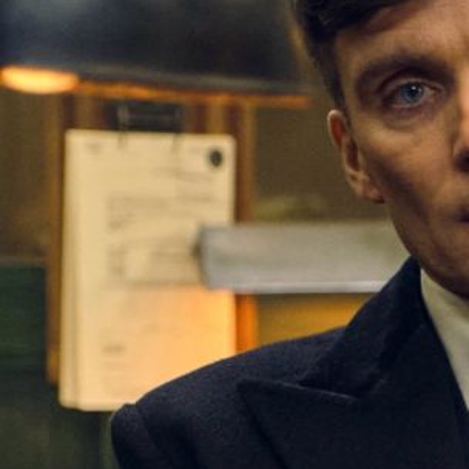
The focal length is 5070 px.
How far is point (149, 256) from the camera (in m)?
4.361
